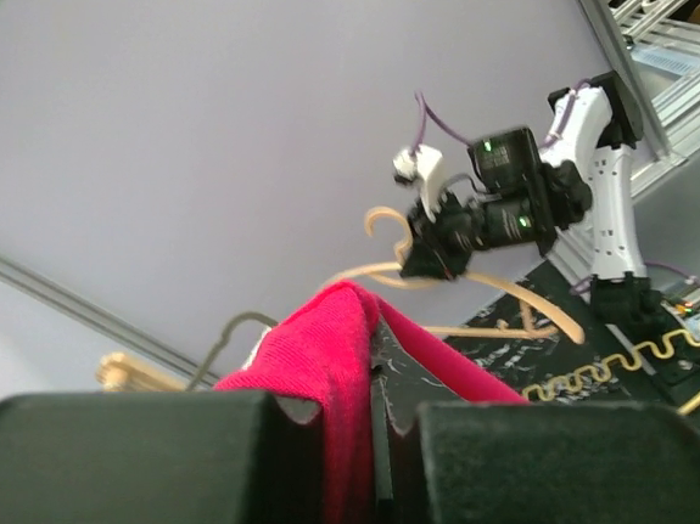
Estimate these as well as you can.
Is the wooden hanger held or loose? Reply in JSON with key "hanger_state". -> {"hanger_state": "held"}
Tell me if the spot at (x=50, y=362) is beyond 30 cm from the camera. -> yep
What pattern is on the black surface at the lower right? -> White marble-like veins
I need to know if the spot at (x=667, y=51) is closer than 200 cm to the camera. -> yep
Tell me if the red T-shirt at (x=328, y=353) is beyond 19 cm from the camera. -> nope
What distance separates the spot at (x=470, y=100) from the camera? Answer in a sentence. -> In this image, the depth of the spot at (x=470, y=100) is roughly 81.4 cm.
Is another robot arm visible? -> Yes, a black and white robot arm is visible on the right.
